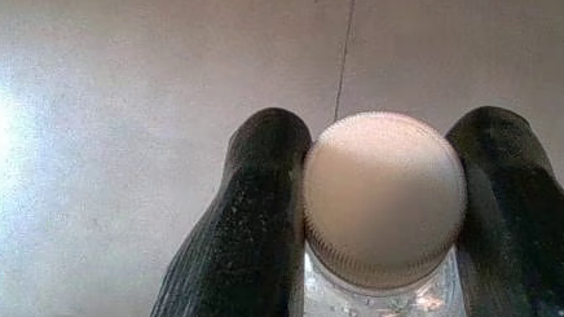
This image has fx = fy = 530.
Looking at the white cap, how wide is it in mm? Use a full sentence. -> The breadth of the white cap is about 26 mm.
